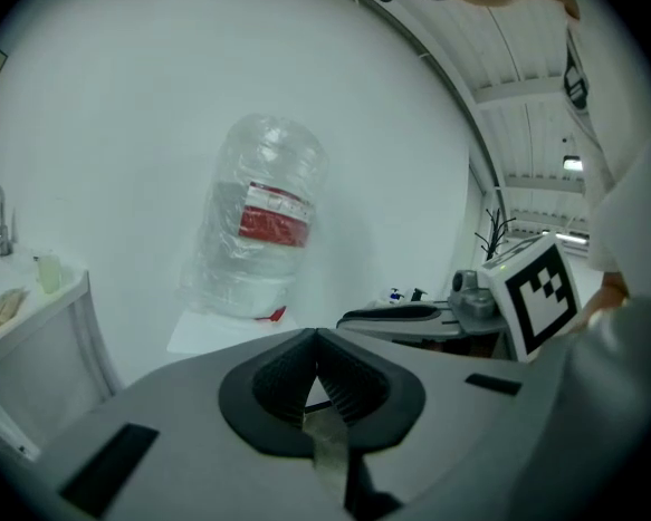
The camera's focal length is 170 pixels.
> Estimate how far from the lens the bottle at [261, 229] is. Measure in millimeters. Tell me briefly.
The z-distance from the camera to the bottle at [261, 229] is 282 mm.
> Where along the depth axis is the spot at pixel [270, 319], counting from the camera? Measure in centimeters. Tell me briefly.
The distance between the lens and the spot at pixel [270, 319] is 36.6 cm.
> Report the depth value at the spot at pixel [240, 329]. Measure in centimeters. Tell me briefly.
From the viewpoint of this photo, the spot at pixel [240, 329] is 33.2 cm away.
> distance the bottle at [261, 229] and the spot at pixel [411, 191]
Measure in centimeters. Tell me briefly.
The distance from the bottle at [261, 229] to the spot at pixel [411, 191] is 87.3 cm.
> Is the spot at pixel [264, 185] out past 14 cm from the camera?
Yes
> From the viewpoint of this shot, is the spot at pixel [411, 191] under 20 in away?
No
